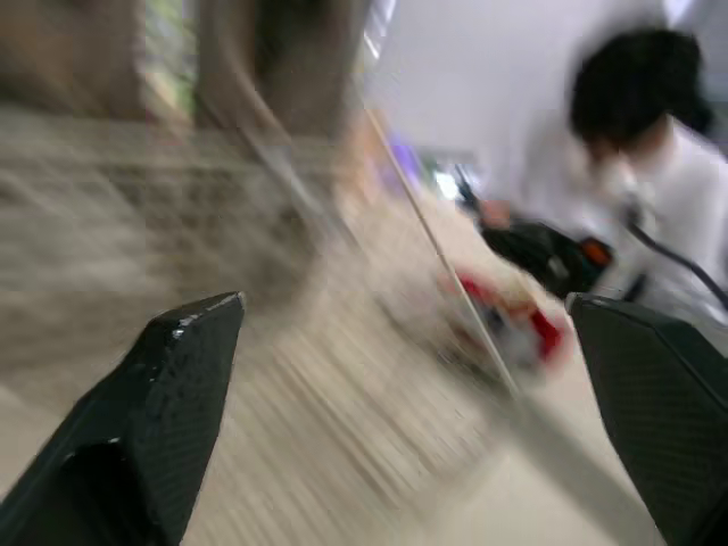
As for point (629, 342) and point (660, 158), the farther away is point (660, 158).
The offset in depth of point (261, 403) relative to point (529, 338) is -14.5 centimetres.
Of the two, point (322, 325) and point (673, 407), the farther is point (322, 325).
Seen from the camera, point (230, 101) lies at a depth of 18.4 centimetres.
